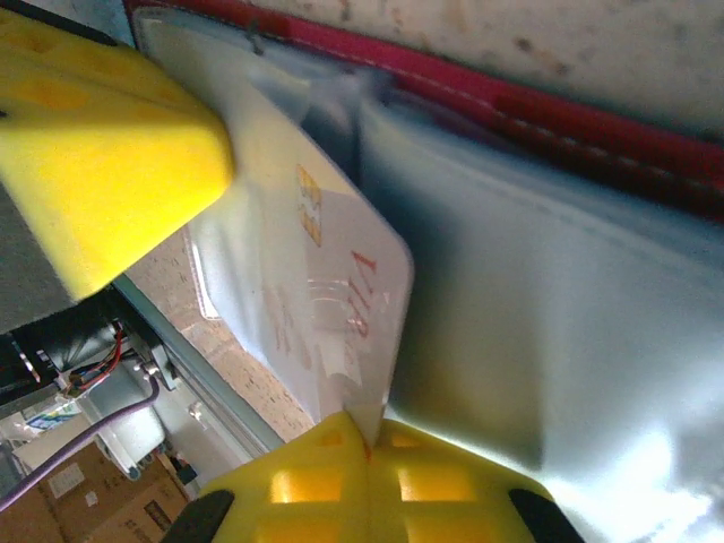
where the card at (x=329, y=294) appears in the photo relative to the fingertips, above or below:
Above
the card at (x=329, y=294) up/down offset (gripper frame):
Up by 3.7 cm
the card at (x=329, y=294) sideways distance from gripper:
Left by 0.7 cm
